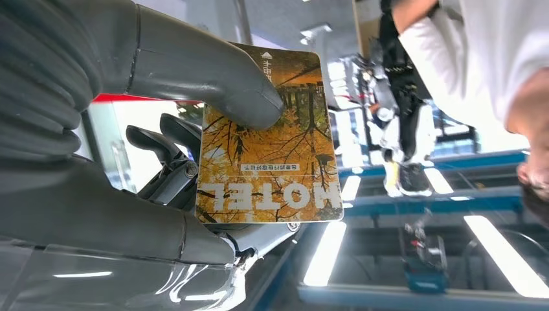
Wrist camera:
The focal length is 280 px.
the depth at the point at (493, 56)? Tell me briefly.
Answer:
Depth: 706 mm.
How far does the point at (473, 47) lie from the point of view of this shot? Tell me briefly.
Answer:
Roughly 716 mm.
From this vantage point, how far off is the point at (502, 98)? Tell me briefly.
Answer:
The point at (502, 98) sits about 722 mm away.
What's the distance between the point at (493, 56) and the point at (473, 47)? Tell me briefly.
Answer:
About 53 mm.
If I drew a straight line from the point at (462, 72) to the point at (243, 31), how long would it be? Tell me briefly.
Answer:
It's about 1504 mm.
Which is nearer to the camera, would you say: the point at (462, 72) or the point at (243, 31)? Tell me briefly.
Answer:
The closer one is the point at (462, 72).
Between the point at (502, 104) and the point at (395, 168), which is further from where the shot was taken? Tell me briefly.
Answer:
Probably the point at (395, 168).
